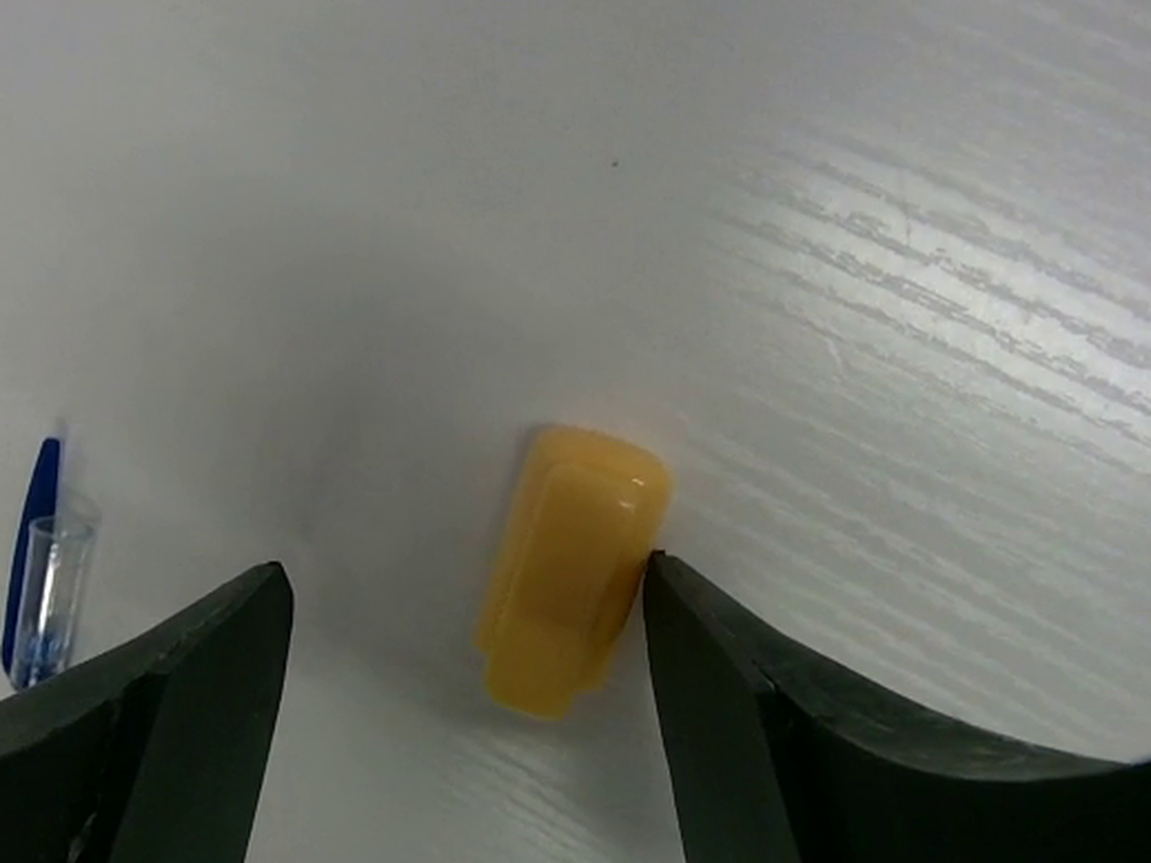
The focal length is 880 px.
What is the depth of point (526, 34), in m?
0.14
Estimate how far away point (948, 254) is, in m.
0.14
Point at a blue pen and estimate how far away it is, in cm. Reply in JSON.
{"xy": [41, 502], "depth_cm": 16.4}
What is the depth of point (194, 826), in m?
0.10
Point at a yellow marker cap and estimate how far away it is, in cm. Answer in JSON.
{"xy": [593, 493], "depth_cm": 14.1}
